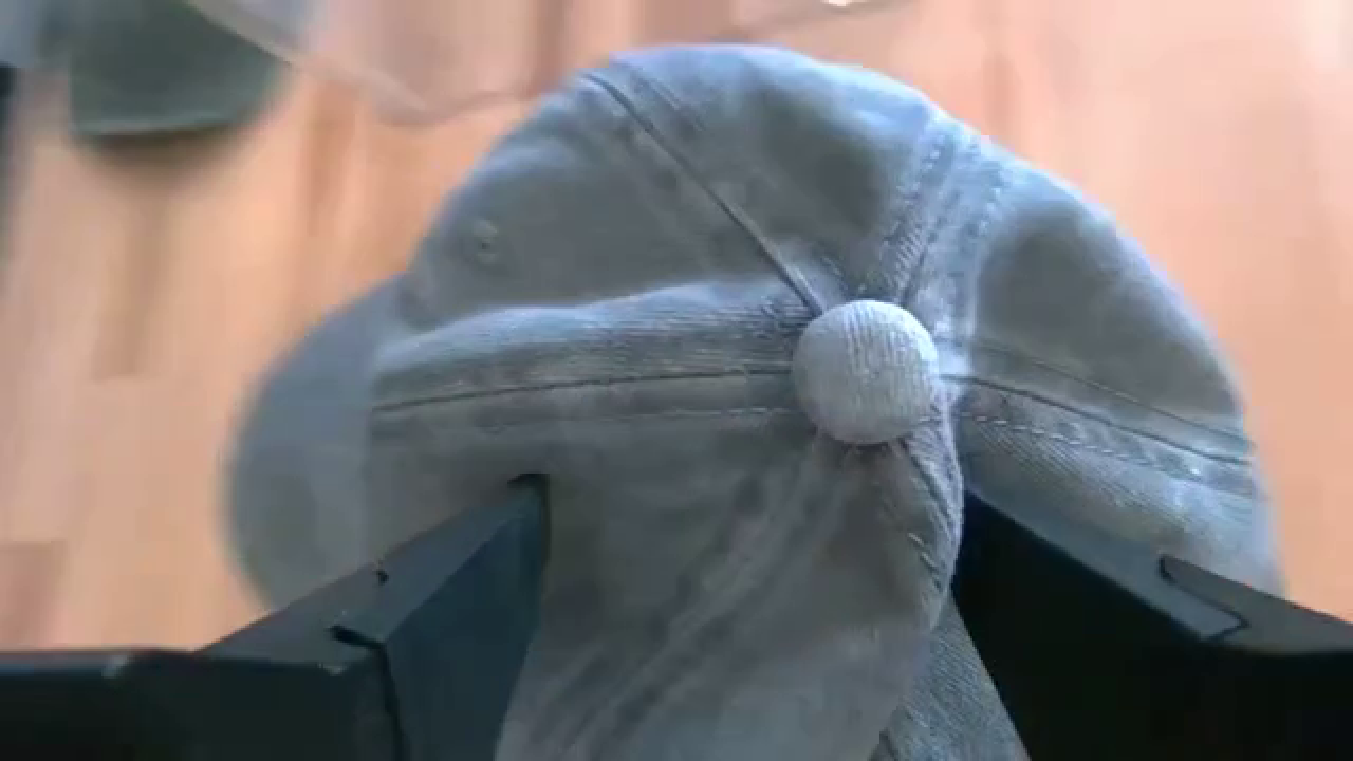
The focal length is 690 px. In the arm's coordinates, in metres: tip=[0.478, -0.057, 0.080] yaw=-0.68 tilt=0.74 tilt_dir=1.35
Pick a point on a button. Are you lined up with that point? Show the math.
Button: pixel (865, 370)
Spot straight below the gripper: (755, 497)
Gap right in the image ≈ 0.022 m
Gap up in the image ≈ 0.011 m
Image right, in the arm's axes = (cos(yaw), sin(yaw)) = (cos(-0.68), sin(-0.68)) = (0.778, -0.629)
Image up, in the arm's axes = (-sin(yaw), cos(yaw)) = (0.629, 0.778)
Move = gap right · image right + gap up · image up = 0.022 · (0.778, -0.629) + 0.011 · (0.629, 0.778) = (0.024, -0.005) m
Goal = tip + move = (0.478, -0.057) + (0.024, -0.005) = (0.502, -0.062) m
Length of the move = √(0.024² + (-0.005)²) = 0.025 m
Lined up (within 0.02 m)? 0.025 ≥ 0.02, so no
